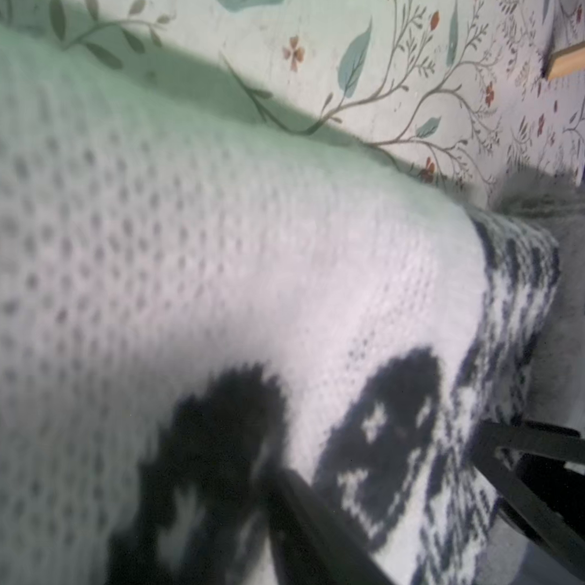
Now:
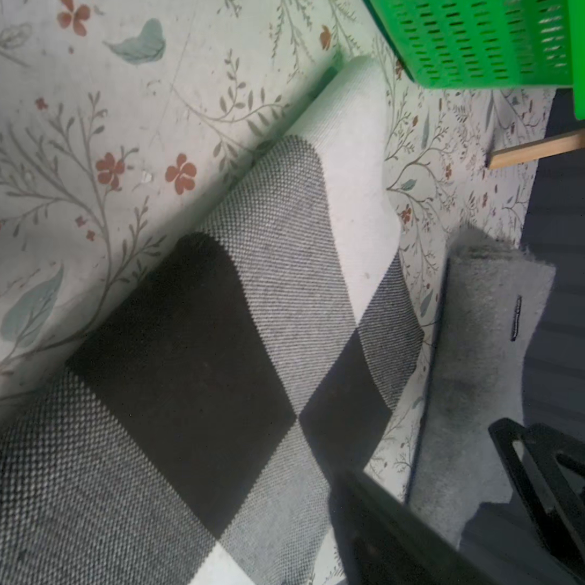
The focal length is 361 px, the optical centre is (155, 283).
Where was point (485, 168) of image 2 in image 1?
[542, 79]
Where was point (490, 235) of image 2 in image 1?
[547, 172]
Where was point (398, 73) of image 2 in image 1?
out of view
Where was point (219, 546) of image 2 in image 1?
out of view
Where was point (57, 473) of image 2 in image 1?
out of view
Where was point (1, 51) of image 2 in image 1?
out of view
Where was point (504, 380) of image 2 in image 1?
[577, 377]
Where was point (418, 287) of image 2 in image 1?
hidden
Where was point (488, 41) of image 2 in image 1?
out of view
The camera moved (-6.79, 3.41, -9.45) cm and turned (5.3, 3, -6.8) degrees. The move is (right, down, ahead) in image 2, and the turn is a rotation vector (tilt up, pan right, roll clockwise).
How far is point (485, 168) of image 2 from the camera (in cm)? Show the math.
Same point in image 1: (542, 79)
Lens distortion: small, but non-square pixels can throw off triangulation
Depth by eye: about 40.2 cm
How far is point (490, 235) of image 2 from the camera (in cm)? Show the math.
Same point in image 1: (547, 172)
Lens distortion: small, but non-square pixels can throw off triangulation
Depth by eye: about 44.8 cm
